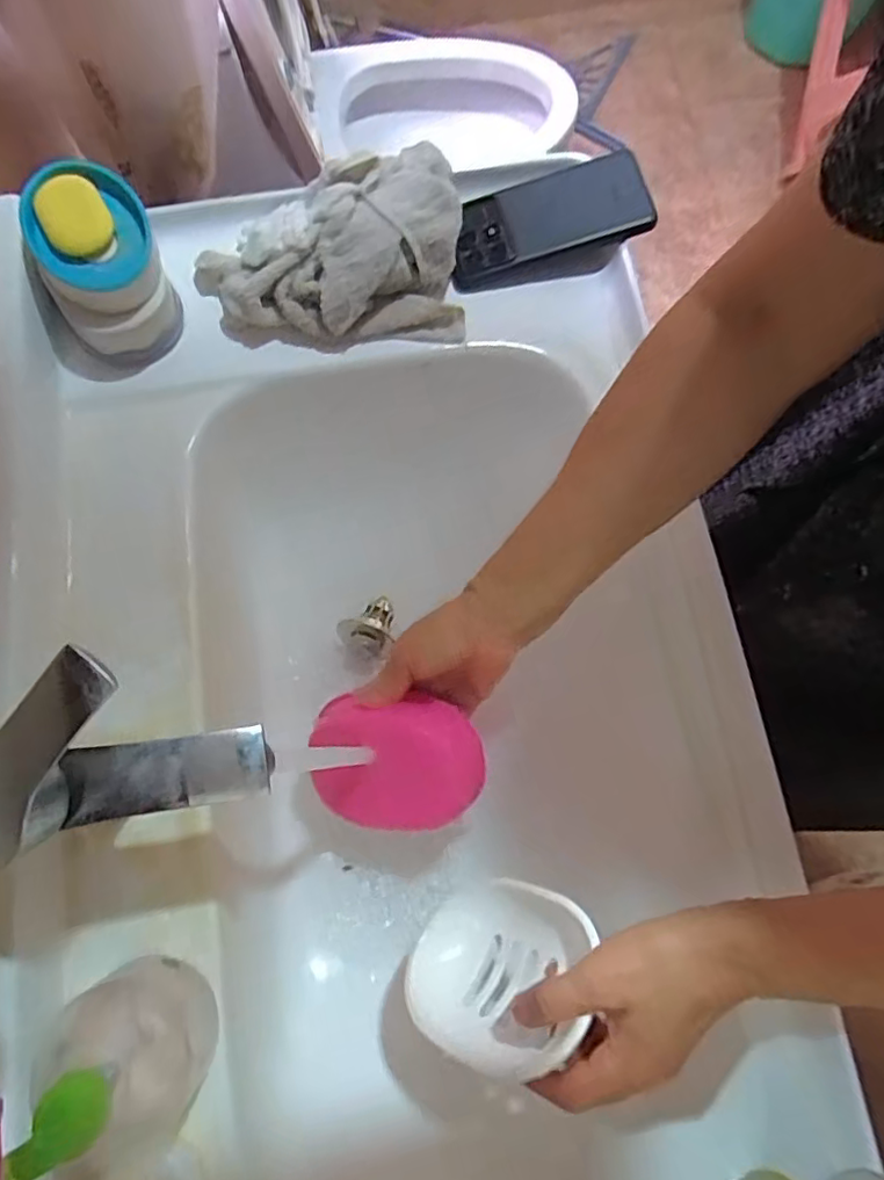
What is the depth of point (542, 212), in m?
0.528
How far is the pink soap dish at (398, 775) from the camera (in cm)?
48.7
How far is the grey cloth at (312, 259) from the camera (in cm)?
52.0
